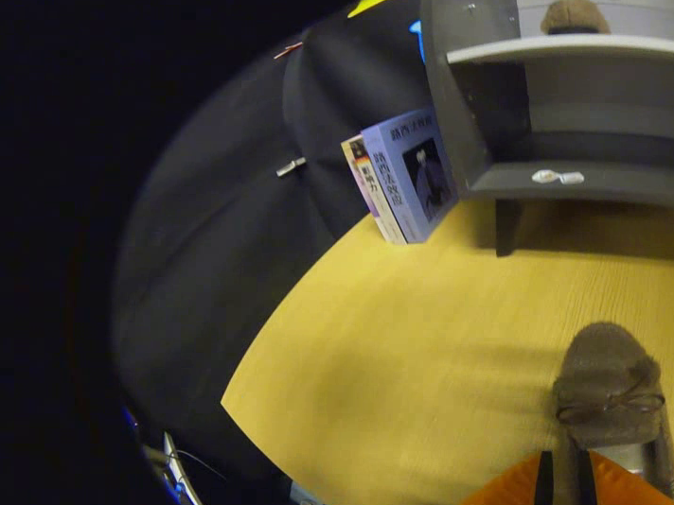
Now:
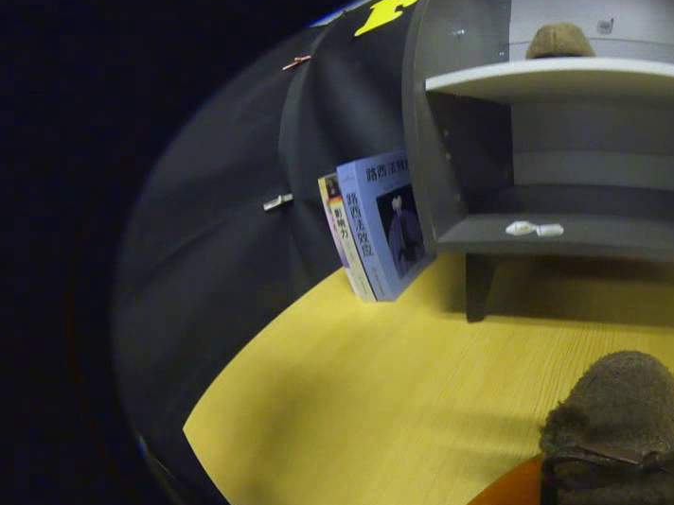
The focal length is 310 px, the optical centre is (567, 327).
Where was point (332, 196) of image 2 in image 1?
[358, 156]
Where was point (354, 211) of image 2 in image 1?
[382, 168]
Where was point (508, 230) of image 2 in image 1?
[534, 178]
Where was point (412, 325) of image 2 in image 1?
[443, 263]
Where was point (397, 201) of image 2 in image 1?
[421, 154]
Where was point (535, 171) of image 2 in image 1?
[552, 120]
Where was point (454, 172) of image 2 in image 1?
[480, 129]
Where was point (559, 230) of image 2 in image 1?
[580, 178]
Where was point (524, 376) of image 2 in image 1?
[553, 304]
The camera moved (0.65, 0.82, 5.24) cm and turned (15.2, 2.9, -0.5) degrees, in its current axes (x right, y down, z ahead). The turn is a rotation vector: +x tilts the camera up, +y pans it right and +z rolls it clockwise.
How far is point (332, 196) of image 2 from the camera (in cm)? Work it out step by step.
Same point in image 1: (358, 156)
Lens distortion: too large to triangulate
Estimated depth ≈ 28.4 cm
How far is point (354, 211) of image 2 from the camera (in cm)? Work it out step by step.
Same point in image 1: (382, 168)
Lens distortion: too large to triangulate
Estimated depth ≈ 30.4 cm
